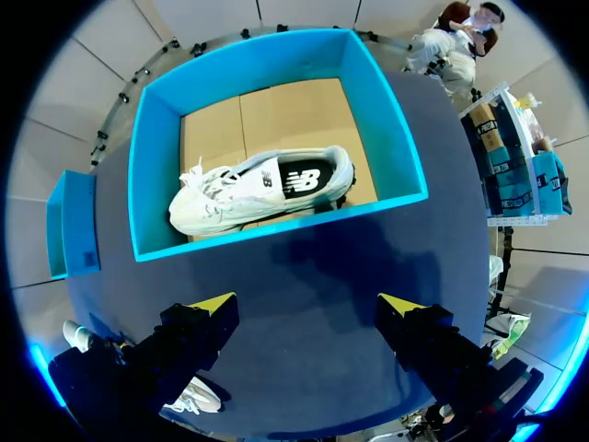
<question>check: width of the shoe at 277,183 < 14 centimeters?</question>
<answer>Yes</answer>
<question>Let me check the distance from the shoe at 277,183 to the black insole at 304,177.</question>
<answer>7.0 centimeters or so.</answer>
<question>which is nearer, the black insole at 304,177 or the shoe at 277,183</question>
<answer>The shoe is in front.</answer>
